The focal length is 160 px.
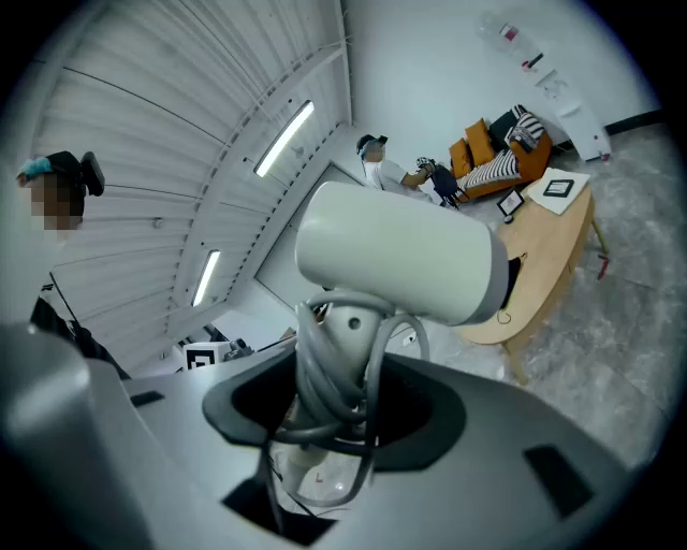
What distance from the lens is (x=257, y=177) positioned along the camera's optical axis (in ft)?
6.961

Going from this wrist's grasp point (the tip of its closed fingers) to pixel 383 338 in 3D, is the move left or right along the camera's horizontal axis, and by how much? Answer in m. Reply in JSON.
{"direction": "right", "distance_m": 0.033}

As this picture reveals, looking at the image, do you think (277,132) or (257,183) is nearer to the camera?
(277,132)

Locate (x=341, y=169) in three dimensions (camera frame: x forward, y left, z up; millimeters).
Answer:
(3030, -140, 2179)

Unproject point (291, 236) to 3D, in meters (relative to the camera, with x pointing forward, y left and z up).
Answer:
(3.533, 0.986, 0.832)

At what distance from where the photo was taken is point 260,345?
13.428 ft

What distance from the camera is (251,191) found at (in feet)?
7.347

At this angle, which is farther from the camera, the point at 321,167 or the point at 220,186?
the point at 321,167

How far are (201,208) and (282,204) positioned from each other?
1.891m

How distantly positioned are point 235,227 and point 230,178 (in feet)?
3.141

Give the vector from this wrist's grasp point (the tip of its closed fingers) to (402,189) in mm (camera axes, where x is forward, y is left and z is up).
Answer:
(947, -493, 667)

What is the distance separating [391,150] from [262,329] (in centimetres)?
512.3

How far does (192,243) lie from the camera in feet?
5.444

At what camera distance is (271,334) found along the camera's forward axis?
4004 mm

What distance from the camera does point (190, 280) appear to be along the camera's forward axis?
2134mm

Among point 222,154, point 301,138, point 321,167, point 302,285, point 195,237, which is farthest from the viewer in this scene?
point 302,285

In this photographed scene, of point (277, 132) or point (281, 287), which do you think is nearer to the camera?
point (277, 132)

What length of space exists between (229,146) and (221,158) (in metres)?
0.157

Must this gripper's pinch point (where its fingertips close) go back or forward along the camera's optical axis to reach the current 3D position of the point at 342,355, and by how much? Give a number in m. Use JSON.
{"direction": "back", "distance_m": 0.023}

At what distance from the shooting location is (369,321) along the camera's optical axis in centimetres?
8.4

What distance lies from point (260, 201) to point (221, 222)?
83.3cm

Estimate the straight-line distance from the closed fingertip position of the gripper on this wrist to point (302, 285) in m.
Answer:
3.733

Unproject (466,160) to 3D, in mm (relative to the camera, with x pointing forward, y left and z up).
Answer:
(1515, -1717, 1482)

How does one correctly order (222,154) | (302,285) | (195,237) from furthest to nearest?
(302,285)
(195,237)
(222,154)

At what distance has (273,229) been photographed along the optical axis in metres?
3.373

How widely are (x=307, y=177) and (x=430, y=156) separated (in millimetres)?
2390

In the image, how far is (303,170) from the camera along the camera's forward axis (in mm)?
3007
